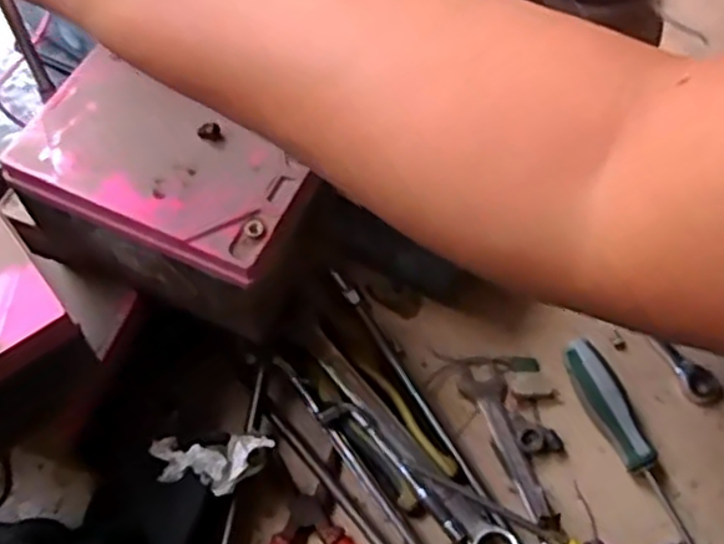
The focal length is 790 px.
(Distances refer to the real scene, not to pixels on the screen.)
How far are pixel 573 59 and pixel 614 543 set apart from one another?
40.0 cm

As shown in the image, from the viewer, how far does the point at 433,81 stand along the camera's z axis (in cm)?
22.8

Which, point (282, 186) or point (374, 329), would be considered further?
point (374, 329)

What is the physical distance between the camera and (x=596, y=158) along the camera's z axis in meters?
0.204

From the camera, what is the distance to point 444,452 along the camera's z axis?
1.732 ft

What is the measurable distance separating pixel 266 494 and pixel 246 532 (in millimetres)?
26

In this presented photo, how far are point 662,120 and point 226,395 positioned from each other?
16.63 inches

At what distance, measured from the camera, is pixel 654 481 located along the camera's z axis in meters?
0.531

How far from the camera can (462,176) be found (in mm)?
219

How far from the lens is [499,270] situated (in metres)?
0.231

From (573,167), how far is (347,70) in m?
0.075

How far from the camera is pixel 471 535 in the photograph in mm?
500

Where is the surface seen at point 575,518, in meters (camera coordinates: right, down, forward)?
(0.138, 0.159, 0.516)

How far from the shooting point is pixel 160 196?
403mm

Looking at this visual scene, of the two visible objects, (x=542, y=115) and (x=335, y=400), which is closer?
(x=542, y=115)

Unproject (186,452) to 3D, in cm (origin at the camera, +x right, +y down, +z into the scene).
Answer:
(-10.6, 10.9, 48.7)

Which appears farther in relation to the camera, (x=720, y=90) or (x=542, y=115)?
(x=542, y=115)

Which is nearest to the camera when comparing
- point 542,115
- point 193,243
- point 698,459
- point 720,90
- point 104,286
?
point 720,90

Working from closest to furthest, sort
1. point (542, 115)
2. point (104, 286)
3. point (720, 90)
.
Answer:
point (720, 90) → point (542, 115) → point (104, 286)

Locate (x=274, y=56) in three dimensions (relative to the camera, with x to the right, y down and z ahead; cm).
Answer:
(-2.7, -6.8, 24.6)

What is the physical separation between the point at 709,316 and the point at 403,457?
1.151ft

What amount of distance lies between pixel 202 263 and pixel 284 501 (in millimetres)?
200

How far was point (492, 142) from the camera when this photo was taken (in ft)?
0.707
